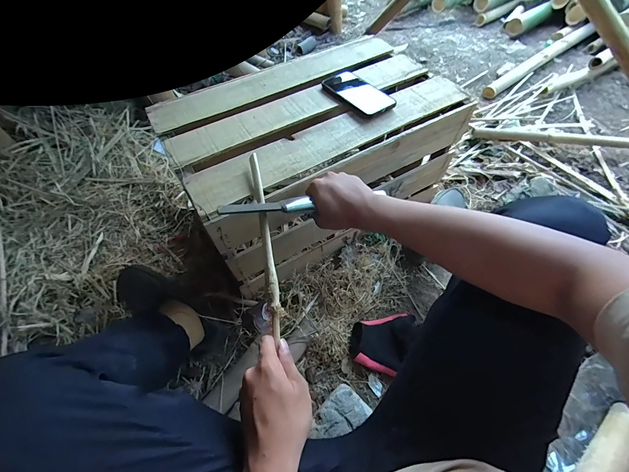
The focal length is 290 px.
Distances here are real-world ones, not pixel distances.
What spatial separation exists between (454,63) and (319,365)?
1535mm

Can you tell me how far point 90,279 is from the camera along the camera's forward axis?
0.75 metres

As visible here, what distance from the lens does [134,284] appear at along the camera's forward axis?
678 mm

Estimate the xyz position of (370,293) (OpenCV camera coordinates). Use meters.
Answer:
(0.141, 0.143, 0.726)

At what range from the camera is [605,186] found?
90.5 centimetres

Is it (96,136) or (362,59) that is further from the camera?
(96,136)

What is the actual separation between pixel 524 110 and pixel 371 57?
2.642 ft

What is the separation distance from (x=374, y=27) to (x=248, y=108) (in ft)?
3.59

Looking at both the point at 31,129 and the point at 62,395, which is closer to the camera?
the point at 62,395

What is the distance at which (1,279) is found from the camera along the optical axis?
2.355 feet

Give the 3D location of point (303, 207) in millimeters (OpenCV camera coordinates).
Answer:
(-16, -42, 434)

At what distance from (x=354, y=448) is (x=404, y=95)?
622 millimetres

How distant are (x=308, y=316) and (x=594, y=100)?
1.44m

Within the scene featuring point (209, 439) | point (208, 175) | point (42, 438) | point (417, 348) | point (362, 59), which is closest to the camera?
point (42, 438)

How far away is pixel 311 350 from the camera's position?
25.61 inches

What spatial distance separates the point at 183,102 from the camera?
628 mm

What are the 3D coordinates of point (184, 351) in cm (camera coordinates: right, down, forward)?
(-24.0, 21.3, 53.4)

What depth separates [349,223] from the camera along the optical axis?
41.8cm

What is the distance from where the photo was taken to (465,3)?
1766 millimetres

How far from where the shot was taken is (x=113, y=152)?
97.2cm

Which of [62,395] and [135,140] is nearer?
[62,395]

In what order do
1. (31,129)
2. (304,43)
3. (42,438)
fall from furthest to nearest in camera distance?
(304,43)
(31,129)
(42,438)

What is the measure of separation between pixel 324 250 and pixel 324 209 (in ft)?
1.08
